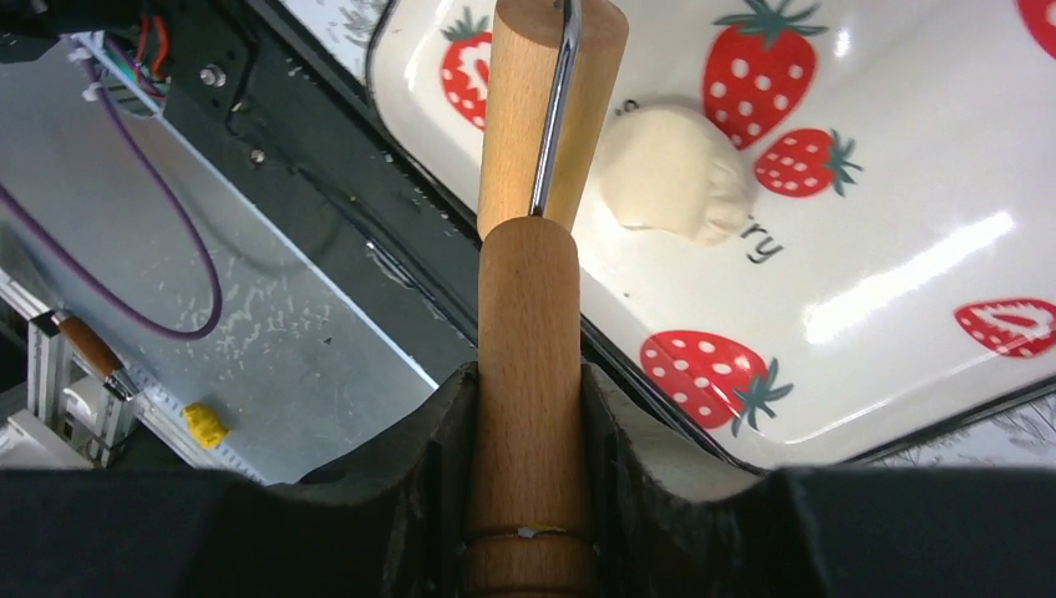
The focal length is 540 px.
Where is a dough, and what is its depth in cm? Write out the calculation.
Location: (673, 173)
Opposite edges: (663, 229), (690, 110)
Span in the image = √((690 - 663)² + (229 - 110)²) = 122 px
Physical span ≈ 6.0 cm
Distance = focal length × physical span / span in the image = 540 × 6.0 / 122 = 26.6 cm
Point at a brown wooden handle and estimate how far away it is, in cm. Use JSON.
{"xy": [526, 40], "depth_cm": 14.5}
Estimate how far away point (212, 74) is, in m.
0.350
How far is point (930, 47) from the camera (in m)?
0.211
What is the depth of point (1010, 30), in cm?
20.0
